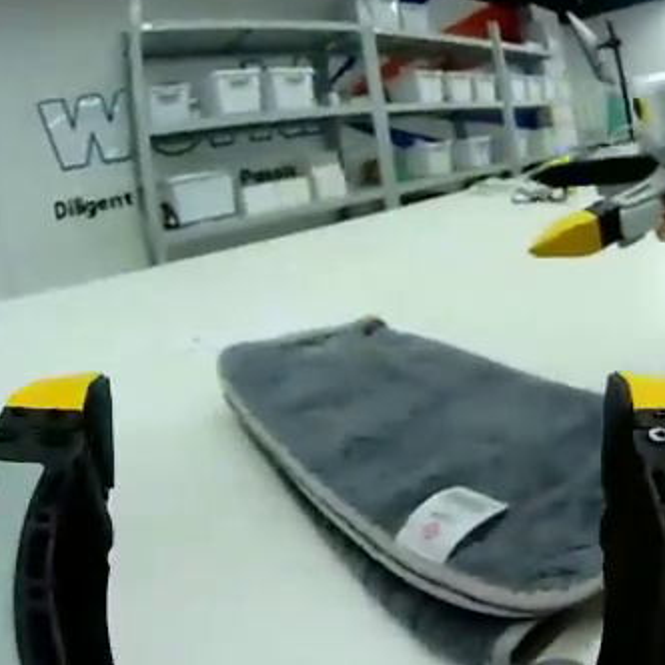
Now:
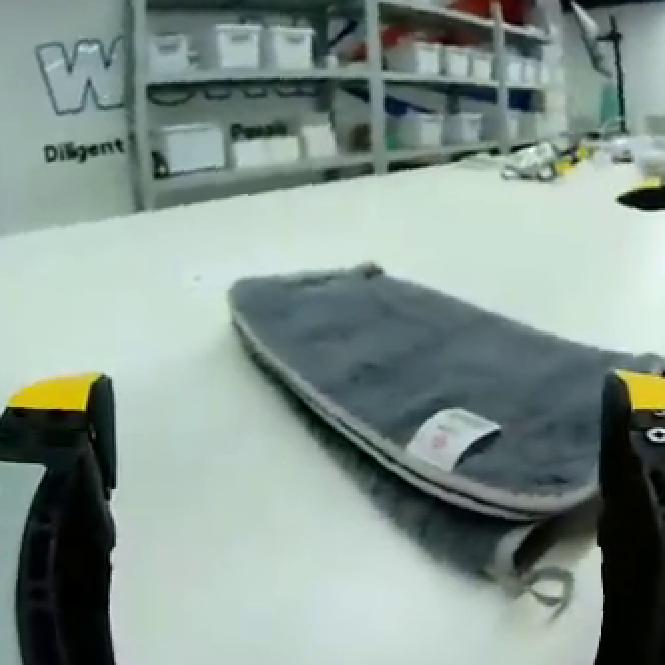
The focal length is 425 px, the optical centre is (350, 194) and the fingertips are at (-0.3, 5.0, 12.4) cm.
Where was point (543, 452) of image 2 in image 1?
[549, 539]
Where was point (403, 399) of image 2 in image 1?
[396, 479]
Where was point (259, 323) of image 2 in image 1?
[249, 393]
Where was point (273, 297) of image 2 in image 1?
[267, 361]
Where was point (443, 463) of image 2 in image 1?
[435, 556]
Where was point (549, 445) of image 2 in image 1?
[557, 530]
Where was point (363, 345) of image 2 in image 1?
[359, 413]
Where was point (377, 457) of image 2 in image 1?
[364, 546]
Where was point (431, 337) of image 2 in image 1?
[430, 400]
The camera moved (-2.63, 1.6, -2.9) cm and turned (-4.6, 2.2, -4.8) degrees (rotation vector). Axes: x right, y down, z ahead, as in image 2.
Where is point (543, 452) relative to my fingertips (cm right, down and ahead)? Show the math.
Same point in image 1: (549, 539)
Lens distortion: too large to triangulate
Depth by eye ~ 16.8 cm
Right of the camera ~ 9.7 cm
Down from the camera ~ 12.9 cm
Offset = (right, down, depth) - fingertips = (9.7, 12.9, 16.8) - (-0.3, 5.0, 12.4) = (10.0, 7.9, 4.4) cm
Between the fingers? no
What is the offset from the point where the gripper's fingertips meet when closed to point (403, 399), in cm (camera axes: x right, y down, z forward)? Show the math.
Same point in image 1: (396, 479)
Lens distortion: significant, but it mostly cancels in the depth
With the camera's turn undone = (396, 479) rotated by (4.6, -2.2, 4.8) degrees = (356, 433)
Shift in x = 356 - 403 = -47 px
Pixels from centre = 356 - 350 = 6 px
Depth = (focal length * move right - pixels from centre * move ahead) / shift = (425 * (-2.63) - 6 * (-2.9)) / (-47) = (-1117.75 - (-17.4)) / (-47) = -1100.35 / (-47) = 23.4 cm
Right of the camera ~ 3.2 cm
Down from the camera ~ 12.4 cm
Offset = (right, down, depth) - fingertips = (3.2, 12.4, 23.4) - (-0.3, 5.0, 12.4) = (3.5, 7.4, 11.0) cm
Between the fingers? no
